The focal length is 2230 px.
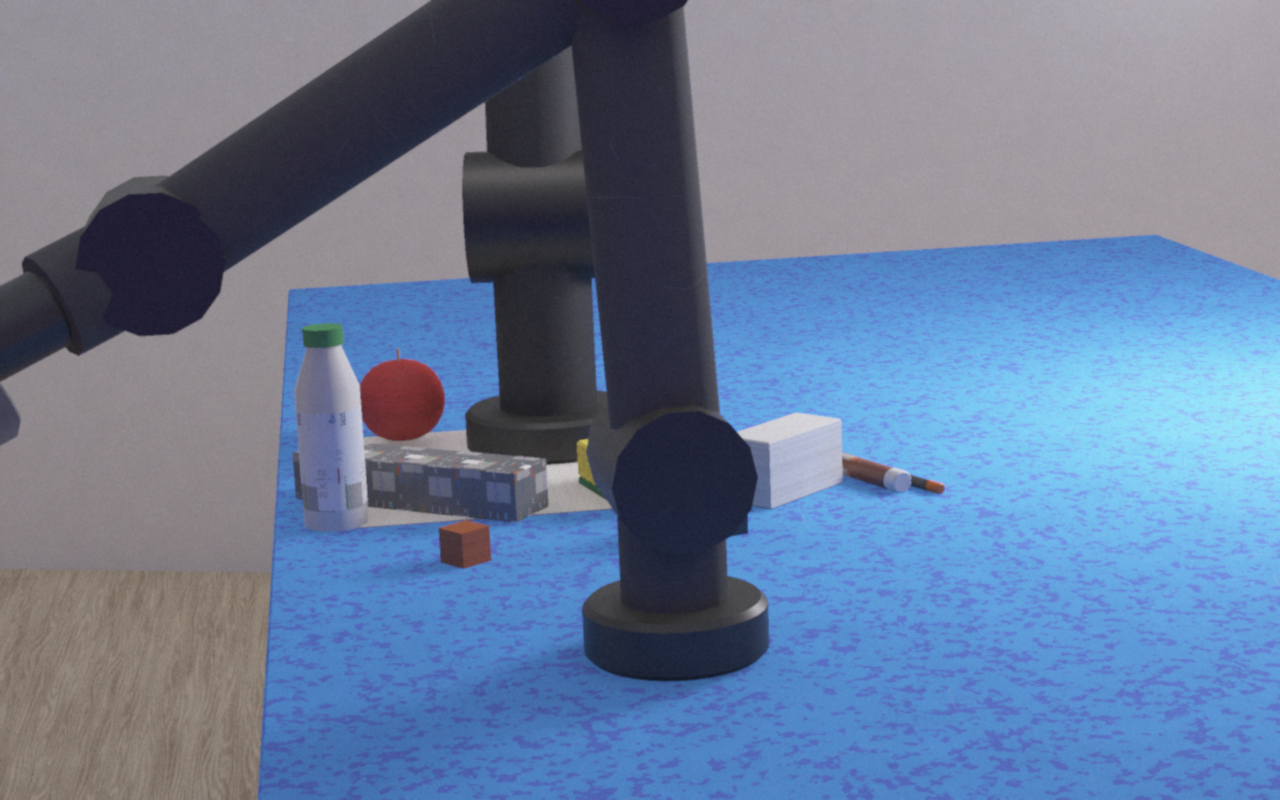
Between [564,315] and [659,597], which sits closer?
[659,597]

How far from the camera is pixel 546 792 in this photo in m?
1.150

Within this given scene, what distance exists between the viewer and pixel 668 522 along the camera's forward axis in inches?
50.82

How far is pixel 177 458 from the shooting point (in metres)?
4.552

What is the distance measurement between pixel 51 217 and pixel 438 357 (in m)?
2.417

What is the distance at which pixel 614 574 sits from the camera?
152.2 centimetres

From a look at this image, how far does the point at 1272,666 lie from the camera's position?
129.0cm

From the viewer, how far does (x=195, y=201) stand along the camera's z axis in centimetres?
130.7

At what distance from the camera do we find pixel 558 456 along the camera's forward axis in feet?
5.980

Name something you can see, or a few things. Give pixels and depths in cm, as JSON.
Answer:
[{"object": "block", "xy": [464, 544], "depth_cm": 154.7}, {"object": "bottle", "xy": [330, 434], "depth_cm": 163.9}]

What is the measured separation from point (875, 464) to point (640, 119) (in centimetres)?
54.1

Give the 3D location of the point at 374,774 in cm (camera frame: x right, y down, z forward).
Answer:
(-14.1, 19.9, 118.3)

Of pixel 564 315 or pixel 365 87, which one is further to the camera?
pixel 564 315

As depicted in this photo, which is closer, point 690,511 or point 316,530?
point 690,511

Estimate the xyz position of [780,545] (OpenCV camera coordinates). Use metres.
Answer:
(0.099, 0.103, 1.574)

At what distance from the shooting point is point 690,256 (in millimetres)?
1281

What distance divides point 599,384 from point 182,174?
0.856 m

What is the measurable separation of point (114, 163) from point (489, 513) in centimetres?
297.5
